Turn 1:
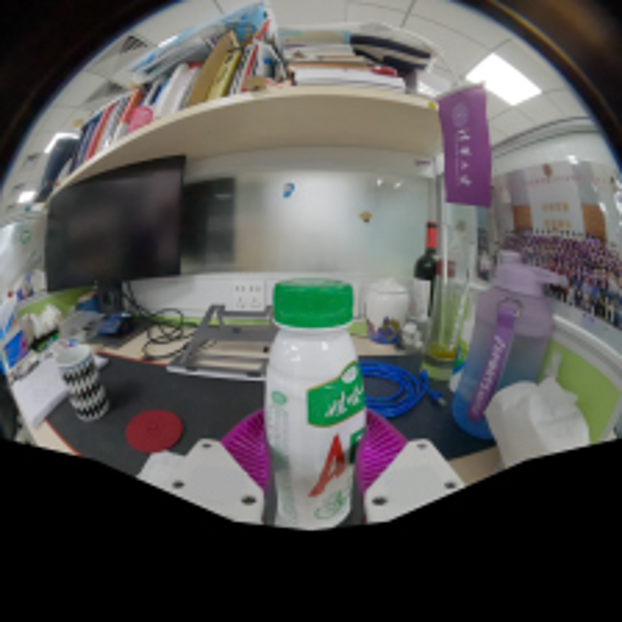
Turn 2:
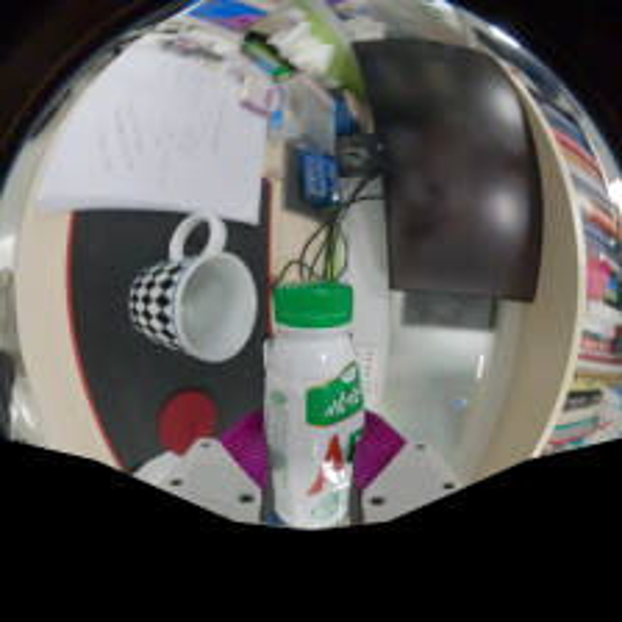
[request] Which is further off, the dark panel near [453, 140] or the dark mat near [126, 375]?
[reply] dark panel
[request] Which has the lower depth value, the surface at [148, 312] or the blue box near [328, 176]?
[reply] surface at [148, 312]
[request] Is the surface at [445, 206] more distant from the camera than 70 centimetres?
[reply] No
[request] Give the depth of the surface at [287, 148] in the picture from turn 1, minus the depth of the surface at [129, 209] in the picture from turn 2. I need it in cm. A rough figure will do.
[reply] 35
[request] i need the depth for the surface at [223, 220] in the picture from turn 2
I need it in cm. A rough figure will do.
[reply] 27
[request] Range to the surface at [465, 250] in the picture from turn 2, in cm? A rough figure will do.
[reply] 36
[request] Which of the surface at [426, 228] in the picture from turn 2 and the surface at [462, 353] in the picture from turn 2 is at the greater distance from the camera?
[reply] surface at [462, 353] in the picture from turn 2
